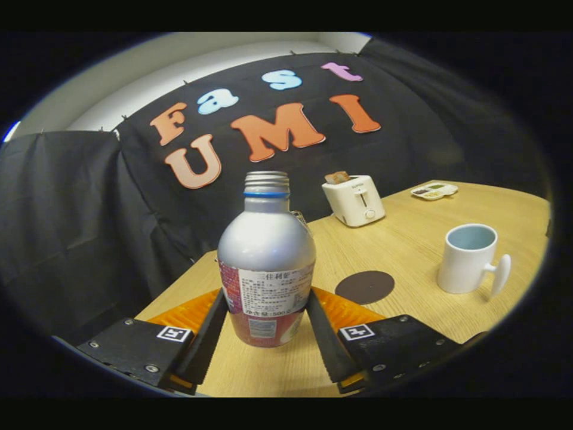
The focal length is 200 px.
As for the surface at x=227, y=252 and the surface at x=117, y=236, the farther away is the surface at x=117, y=236.
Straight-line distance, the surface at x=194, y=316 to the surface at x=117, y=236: 105.5 cm.
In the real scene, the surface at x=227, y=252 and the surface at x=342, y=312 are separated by 8.1 cm, point to point.
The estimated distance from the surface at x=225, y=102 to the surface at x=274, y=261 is 102.1 cm.
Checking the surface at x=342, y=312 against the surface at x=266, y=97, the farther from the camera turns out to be the surface at x=266, y=97.
